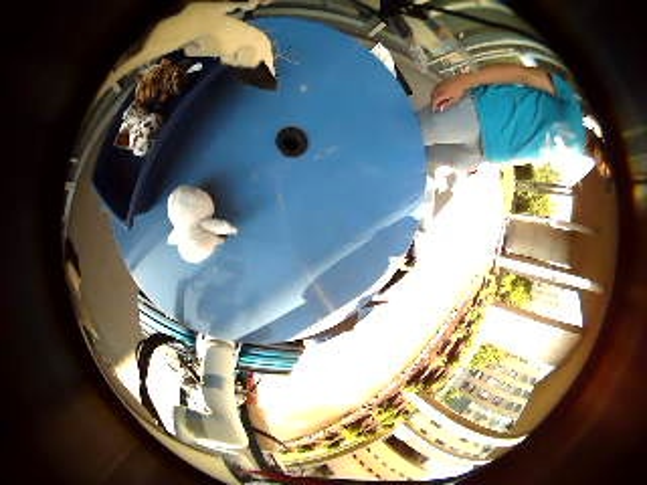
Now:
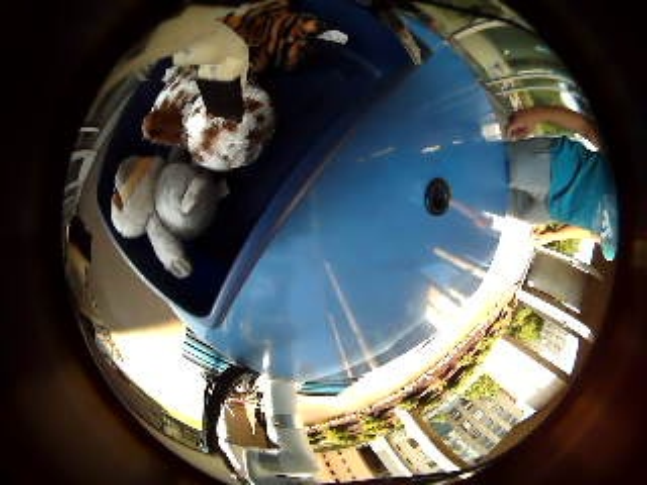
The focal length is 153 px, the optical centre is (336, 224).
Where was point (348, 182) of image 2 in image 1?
[207, 146]
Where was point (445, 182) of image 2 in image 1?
[299, 130]
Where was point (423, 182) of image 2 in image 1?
[272, 134]
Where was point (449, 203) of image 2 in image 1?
[309, 145]
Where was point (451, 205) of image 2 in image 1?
[315, 148]
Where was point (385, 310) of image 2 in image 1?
[265, 250]
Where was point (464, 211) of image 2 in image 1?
[337, 153]
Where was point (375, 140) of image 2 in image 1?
[226, 116]
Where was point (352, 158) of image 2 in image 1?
[210, 131]
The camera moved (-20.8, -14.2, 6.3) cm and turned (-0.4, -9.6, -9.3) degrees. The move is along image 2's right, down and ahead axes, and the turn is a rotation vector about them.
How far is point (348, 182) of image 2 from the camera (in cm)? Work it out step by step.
In image 1: (207, 146)
Lens distortion: too large to triangulate
Depth by eye ≈ 20.3 cm
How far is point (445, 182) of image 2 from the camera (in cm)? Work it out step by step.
In image 1: (299, 130)
Lens distortion: too large to triangulate
Depth by eye ≈ 25.0 cm
